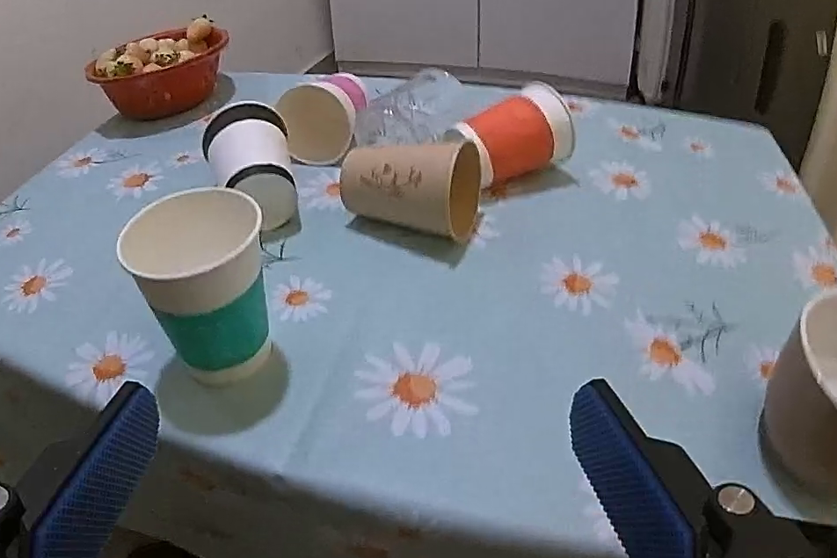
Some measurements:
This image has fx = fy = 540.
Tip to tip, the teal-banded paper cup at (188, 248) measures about 10 centimeters.
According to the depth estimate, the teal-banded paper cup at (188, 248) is 29 centimeters from the camera.
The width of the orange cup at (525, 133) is 6 centimeters.
